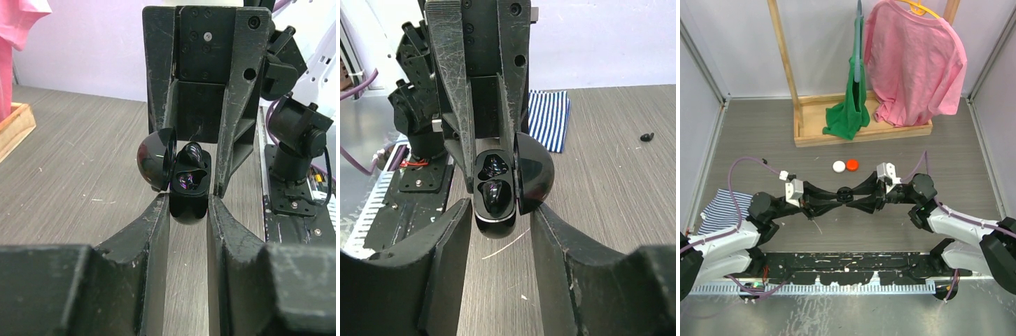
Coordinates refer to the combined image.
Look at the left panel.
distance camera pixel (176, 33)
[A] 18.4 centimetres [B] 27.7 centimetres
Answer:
[A]
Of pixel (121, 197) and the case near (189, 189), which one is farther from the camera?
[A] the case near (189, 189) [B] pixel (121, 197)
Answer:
[B]
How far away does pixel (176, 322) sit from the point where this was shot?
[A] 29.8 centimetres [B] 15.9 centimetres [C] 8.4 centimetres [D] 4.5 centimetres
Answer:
[A]
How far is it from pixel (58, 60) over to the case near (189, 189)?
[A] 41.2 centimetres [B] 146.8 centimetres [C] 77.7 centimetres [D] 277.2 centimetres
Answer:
[C]
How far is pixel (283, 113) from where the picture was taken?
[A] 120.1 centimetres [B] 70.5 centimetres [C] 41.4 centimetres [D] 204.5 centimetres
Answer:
[C]
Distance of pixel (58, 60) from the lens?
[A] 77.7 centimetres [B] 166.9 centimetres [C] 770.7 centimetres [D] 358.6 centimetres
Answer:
[A]
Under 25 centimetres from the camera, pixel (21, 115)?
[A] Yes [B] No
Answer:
[B]
